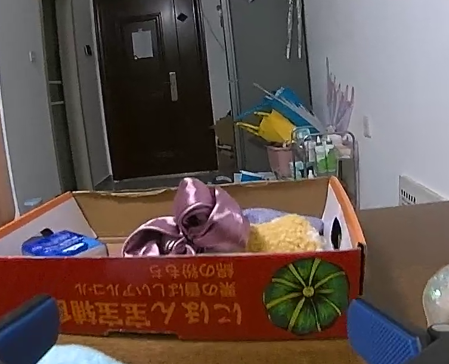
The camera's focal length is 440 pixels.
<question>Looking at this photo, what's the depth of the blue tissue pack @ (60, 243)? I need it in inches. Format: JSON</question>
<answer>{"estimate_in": 14.8}</answer>
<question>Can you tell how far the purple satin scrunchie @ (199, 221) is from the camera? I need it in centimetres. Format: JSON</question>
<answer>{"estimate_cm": 34.4}</answer>
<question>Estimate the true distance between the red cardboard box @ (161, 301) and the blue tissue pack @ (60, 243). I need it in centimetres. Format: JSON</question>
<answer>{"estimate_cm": 12.7}</answer>
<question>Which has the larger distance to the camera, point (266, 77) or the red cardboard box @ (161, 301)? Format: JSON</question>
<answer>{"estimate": "point (266, 77)"}</answer>
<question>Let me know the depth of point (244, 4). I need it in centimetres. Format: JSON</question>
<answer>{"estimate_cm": 285.4}</answer>
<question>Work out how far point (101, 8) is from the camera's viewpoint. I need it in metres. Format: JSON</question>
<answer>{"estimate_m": 4.476}</answer>
